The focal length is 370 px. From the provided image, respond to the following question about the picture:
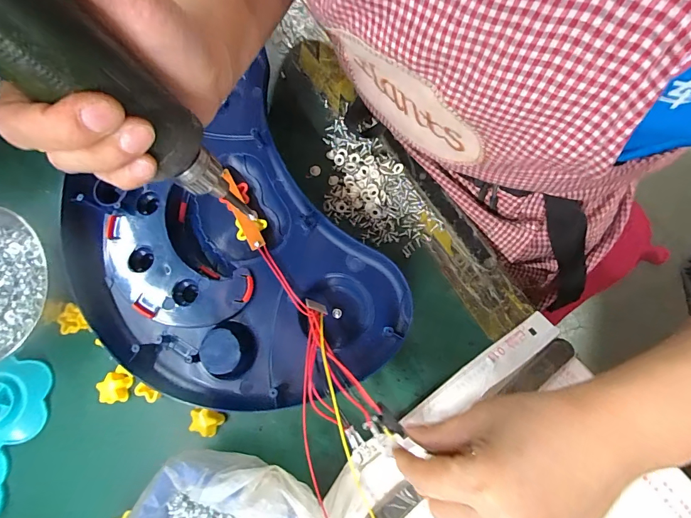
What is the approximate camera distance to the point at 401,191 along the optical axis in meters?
0.330

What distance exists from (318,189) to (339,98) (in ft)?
0.324

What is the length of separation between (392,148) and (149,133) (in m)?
0.228

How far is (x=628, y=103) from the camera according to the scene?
0.467 ft

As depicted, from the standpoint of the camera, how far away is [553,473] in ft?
0.575

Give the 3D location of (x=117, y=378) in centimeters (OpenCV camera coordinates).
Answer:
(-19.1, 10.0, 30.7)

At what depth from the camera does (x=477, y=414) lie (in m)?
0.215

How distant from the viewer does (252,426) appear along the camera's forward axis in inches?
11.70

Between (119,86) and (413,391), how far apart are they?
0.270 metres

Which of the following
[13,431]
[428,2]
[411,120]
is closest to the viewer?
[428,2]

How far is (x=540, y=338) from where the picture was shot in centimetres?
28.0

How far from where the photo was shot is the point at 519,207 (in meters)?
0.319

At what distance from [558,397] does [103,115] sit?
256 millimetres

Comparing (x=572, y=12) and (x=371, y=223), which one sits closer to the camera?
(x=572, y=12)

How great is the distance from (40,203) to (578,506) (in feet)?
1.648

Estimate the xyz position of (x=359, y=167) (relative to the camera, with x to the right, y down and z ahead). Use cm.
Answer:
(1.3, -8.4, 33.7)

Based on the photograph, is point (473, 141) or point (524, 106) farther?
point (473, 141)

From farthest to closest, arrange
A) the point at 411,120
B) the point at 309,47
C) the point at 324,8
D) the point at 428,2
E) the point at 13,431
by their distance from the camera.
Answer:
the point at 309,47
the point at 13,431
the point at 411,120
the point at 324,8
the point at 428,2

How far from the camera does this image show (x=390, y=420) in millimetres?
245

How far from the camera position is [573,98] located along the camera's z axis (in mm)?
153

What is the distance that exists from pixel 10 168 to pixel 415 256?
17.12 inches

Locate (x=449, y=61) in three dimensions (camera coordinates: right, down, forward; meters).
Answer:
(0.048, -0.092, 0.171)

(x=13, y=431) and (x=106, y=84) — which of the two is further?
(x=13, y=431)
